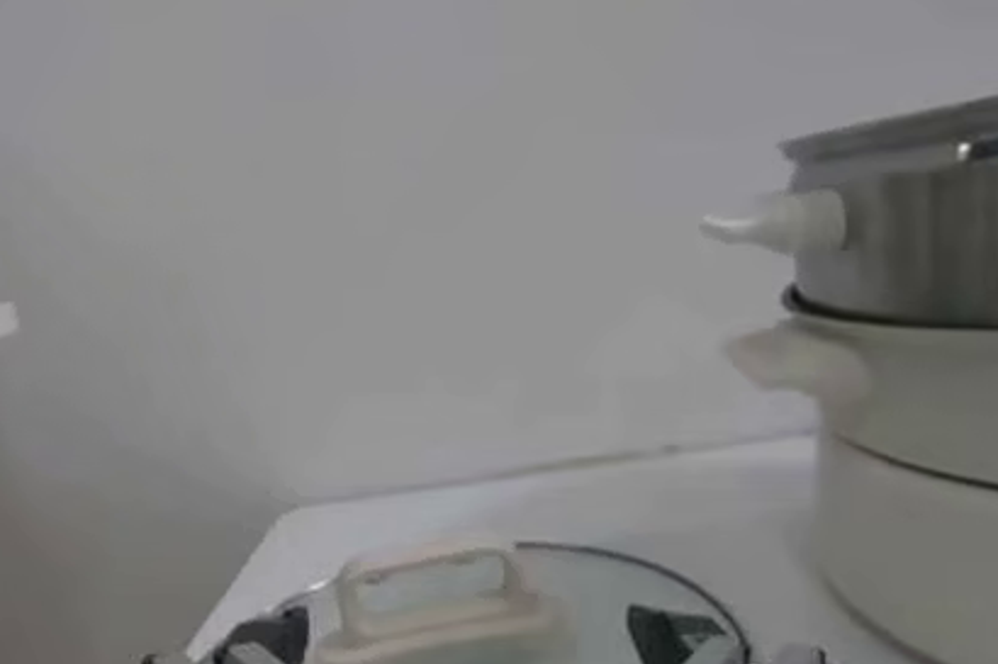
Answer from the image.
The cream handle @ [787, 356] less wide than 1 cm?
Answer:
nope
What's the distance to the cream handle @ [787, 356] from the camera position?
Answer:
The cream handle @ [787, 356] sits about 13.5 in away.
